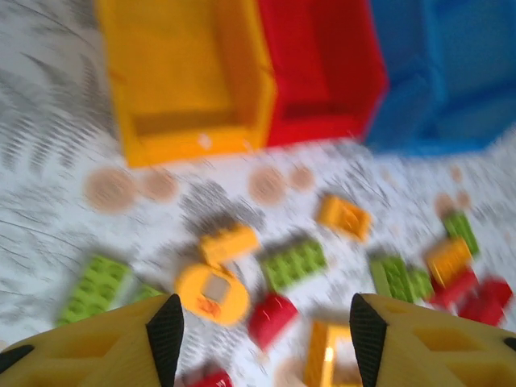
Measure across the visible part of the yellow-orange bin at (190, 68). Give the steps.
Actual size ≈ 12.0 cm
Edge pixels: (110, 84), (269, 61)
Size in pixels = √((269 − 110)² + (84 − 61)²) = 161 px
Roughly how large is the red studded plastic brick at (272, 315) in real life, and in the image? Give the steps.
Actual size ≈ 4.8 cm
Edge pixels: (251, 337), (288, 300)
Size in pixels = √((288 − 251)² + (337 − 300)²) = 52 px
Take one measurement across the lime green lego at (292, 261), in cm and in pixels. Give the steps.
Actual size ≈ 3.3 cm
Edge pixels: (287, 250), (302, 279)
Size in pixels = √((302 − 287)² + (279 − 250)²) = 33 px
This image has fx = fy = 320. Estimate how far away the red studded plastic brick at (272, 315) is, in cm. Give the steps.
Depth = focal length × actual size / size in pixels = 320 × 4.8 / 52 = 29.5 cm
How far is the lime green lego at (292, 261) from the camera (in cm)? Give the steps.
Depth = focal length × actual size / size in pixels = 320 × 3.3 / 33 = 32.0 cm
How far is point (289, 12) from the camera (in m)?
0.356
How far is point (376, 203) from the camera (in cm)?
37.8
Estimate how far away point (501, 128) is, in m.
0.353
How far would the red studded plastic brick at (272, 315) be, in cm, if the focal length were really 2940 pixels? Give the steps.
Depth = focal length × actual size / size in pixels = 2940 × 4.8 / 52 = 271.4 cm
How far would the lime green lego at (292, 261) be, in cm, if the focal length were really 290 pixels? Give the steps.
Depth = focal length × actual size / size in pixels = 290 × 3.3 / 33 = 29.0 cm
